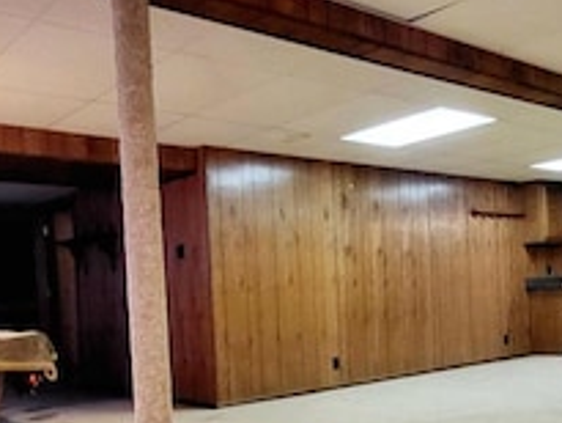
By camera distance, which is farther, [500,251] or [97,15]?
[500,251]

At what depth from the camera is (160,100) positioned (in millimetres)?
5094

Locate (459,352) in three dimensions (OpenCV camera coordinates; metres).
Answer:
(2.07, 1.67, 7.90)

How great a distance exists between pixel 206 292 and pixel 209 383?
794 mm

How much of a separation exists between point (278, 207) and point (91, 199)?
2.82 metres

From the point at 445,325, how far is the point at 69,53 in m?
5.09

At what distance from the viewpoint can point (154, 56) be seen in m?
4.23

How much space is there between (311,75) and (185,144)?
94.7 inches

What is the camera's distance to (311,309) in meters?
7.01

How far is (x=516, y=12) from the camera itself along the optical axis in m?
3.30

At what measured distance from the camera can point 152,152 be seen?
120 inches

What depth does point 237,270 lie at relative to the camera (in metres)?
6.67

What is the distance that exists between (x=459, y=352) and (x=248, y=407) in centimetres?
286

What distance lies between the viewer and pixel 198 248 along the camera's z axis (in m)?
6.71

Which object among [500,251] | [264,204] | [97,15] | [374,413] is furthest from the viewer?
[500,251]

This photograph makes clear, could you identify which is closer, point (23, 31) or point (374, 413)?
point (23, 31)

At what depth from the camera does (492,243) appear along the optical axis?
839 cm

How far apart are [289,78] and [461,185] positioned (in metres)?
4.29

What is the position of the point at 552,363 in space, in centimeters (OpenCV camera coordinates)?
(302, 173, 727)

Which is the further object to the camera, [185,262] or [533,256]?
[533,256]

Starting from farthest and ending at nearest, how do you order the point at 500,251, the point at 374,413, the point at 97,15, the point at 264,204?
the point at 500,251, the point at 264,204, the point at 374,413, the point at 97,15

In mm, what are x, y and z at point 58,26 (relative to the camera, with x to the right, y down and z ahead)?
(-952, -857, 3853)

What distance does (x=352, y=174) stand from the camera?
24.4 ft
